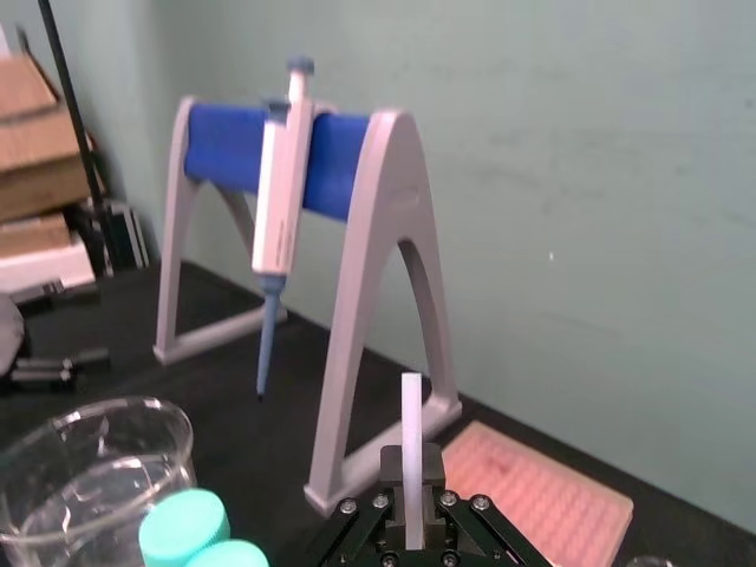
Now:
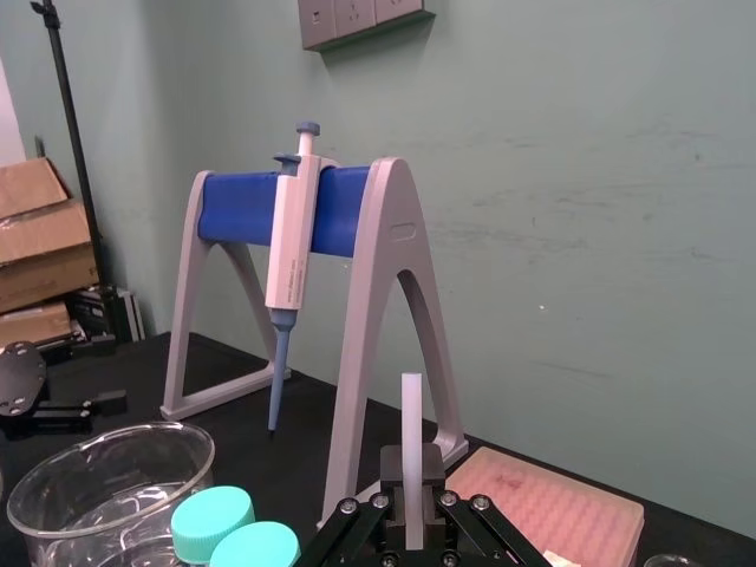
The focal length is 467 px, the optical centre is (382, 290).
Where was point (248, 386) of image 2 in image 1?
[242, 329]
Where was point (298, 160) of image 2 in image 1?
[287, 106]
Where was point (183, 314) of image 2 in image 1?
[172, 258]
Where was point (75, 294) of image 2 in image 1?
[73, 205]
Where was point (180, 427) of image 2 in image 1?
[157, 404]
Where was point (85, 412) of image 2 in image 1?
[66, 374]
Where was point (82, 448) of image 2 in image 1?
[56, 426]
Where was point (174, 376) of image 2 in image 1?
[165, 317]
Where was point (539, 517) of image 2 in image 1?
[526, 507]
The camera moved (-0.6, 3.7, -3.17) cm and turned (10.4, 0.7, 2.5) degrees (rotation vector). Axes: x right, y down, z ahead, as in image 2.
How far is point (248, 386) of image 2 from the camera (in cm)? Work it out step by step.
In image 1: (242, 329)
Lens distortion: small
Corrected for the turn = (242, 329) rotated by (-10.4, -0.7, -2.5) degrees = (235, 423)
Parallax in y = 423 − 386 = 37 px
Pixels from centre = 423 − 290 = 133 px
Depth = (focal length × move down − pixels from centre × move ahead) / parallax = (467 × 3.7 − 133 × (-3.17)) / 37 = (1727.9 − (-421.61)) / 37 = 2149.51 / 37 = 58.1 cm
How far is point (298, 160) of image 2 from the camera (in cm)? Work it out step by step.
In image 1: (287, 106)
Lens distortion: small
Corrected for the turn = (287, 106) rotated by (-10.4, -0.7, -2.5) degrees = (280, 202)
Parallax in y = 202 − 160 = 42 px
Pixels from centre = 202 − 290 = -88 px
Depth = (focal length × move down − pixels from centre × move ahead) / parallax = (467 × 3.7 − (-88) × (-3.17)) / 42 = (1727.9 − 278.96) / 42 = 1448.94 / 42 = 34.5 cm
